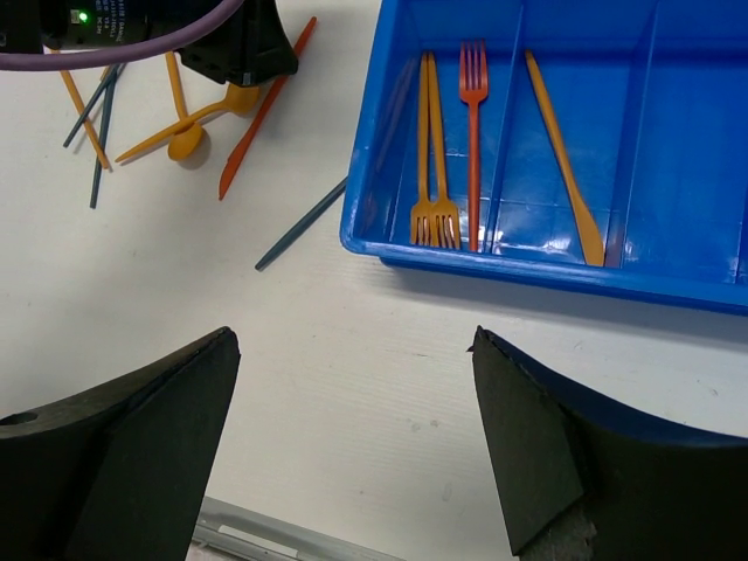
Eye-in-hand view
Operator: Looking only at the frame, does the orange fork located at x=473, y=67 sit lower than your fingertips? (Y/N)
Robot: N
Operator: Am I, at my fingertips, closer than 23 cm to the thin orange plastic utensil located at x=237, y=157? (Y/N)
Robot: N
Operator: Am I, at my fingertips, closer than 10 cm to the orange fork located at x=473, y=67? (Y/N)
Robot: N
